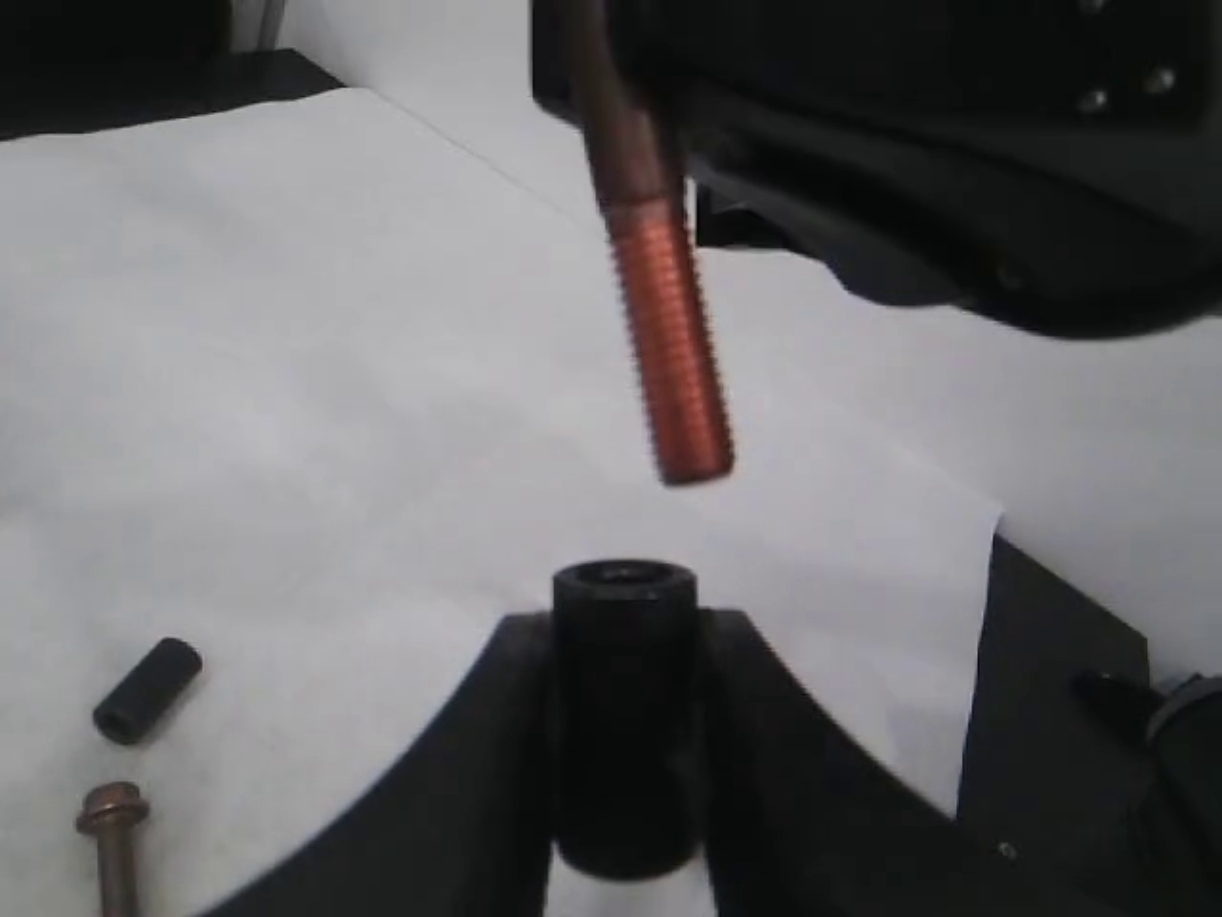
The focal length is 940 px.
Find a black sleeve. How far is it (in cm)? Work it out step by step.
Position in the image: (627, 604)
Edges: (626, 560), (626, 879)
Apparent size = 879 − 560 = 319 px
True size ≈ 3.6 cm
Distance from the camera = focal length × true size ÷ apparent size = 940 × 3.6 ÷ 319 = 10.6 cm
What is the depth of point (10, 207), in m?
0.480
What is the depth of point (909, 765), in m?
0.459
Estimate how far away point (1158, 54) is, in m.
0.099
